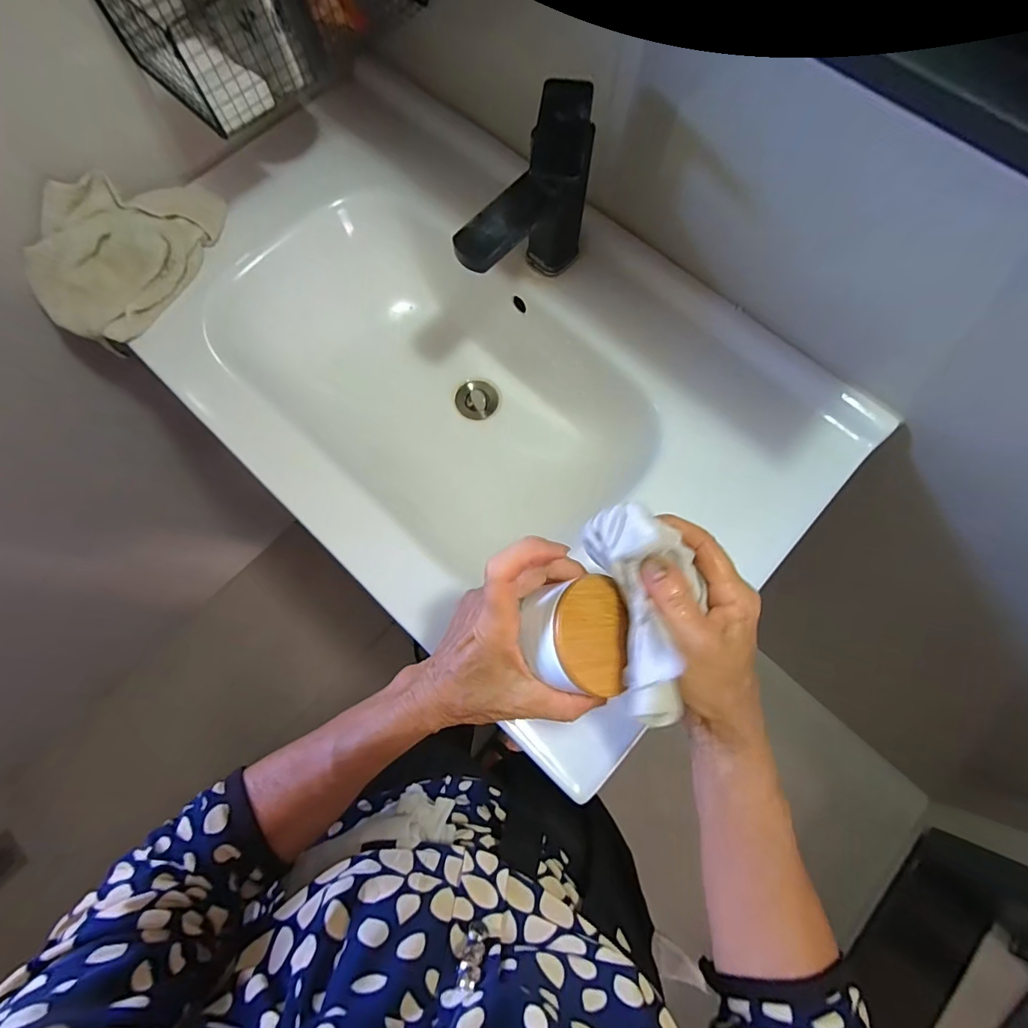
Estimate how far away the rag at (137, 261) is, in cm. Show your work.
Endpoints: (29, 245), (213, 244)
Real size ≈ 20.6 cm
Size in the image = √((213 - 29)² + (245 - 244)²) = 184 px
Focal length ≈ 470 px
Depth = focal length · real size / size in the image = 470 · 20.6 / 184 = 52.6 cm
